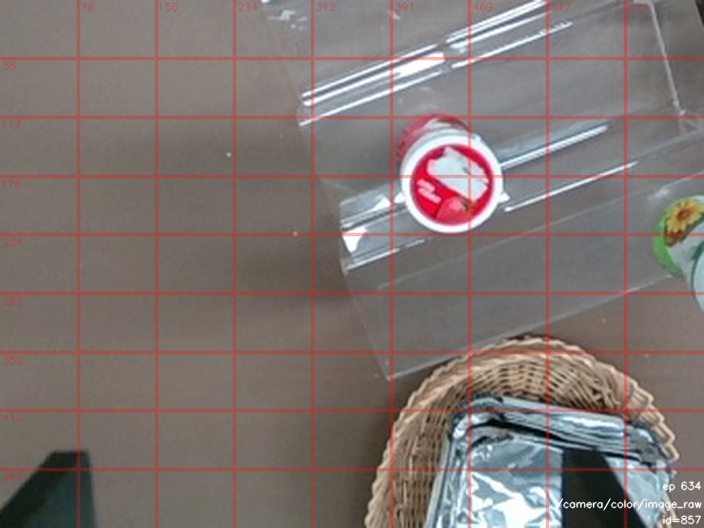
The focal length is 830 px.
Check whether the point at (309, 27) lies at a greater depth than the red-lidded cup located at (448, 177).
Yes
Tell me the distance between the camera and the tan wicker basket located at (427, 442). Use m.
Its depth is about 0.628 m.
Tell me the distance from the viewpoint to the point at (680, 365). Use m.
0.629 m, roughly.
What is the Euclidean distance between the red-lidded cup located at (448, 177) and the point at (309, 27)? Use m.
The distance is about 0.198 m.
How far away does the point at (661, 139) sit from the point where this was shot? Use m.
Around 0.561 m.
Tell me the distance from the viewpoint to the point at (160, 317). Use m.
Close to 0.622 m.
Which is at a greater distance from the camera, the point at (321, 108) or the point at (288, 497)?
The more distant is the point at (288, 497).
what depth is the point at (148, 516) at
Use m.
Somewhere near 0.677 m.
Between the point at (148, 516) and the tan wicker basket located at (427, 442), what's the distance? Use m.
approx 0.230 m
